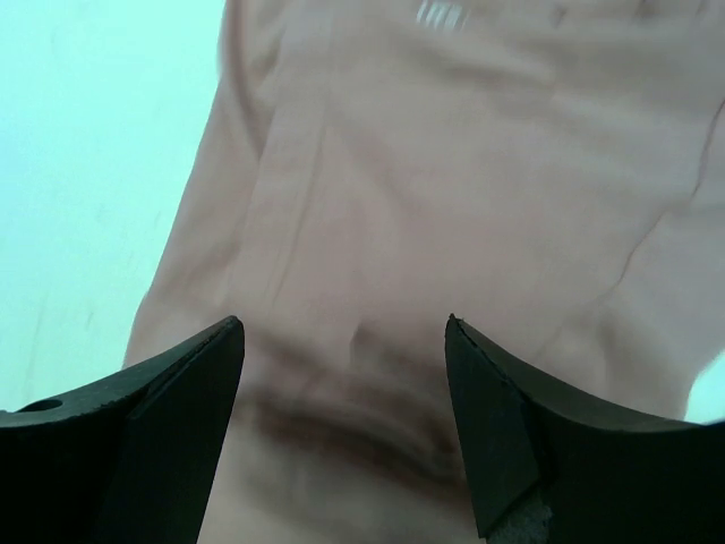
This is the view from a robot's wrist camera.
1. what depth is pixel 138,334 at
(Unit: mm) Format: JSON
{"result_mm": 226}
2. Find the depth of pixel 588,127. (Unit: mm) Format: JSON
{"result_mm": 202}
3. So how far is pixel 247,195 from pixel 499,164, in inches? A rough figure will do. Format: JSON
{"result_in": 5}
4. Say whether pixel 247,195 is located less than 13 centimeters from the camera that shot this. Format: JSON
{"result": false}
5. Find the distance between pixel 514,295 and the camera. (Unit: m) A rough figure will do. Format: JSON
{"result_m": 0.19}
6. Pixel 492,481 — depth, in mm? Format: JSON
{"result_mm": 96}
